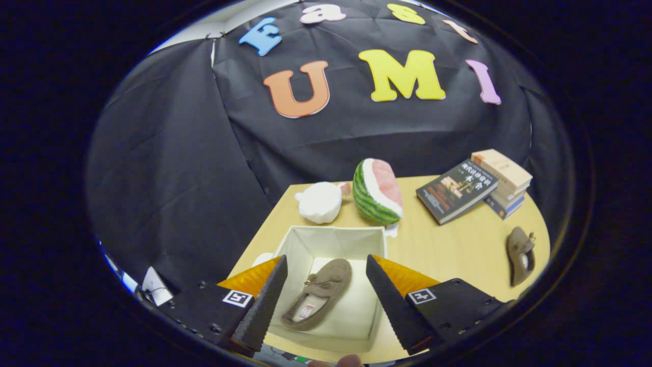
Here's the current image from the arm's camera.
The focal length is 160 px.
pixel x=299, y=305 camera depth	27 centimeters
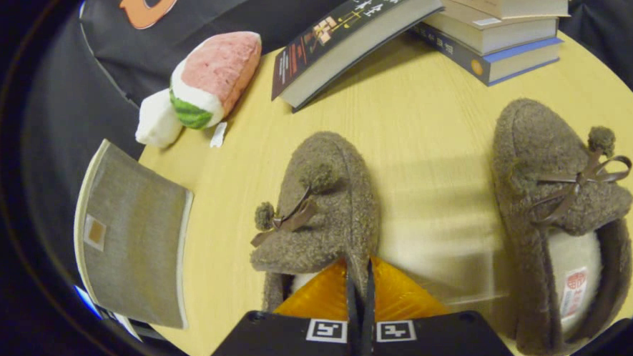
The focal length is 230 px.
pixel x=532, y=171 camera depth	9 centimeters
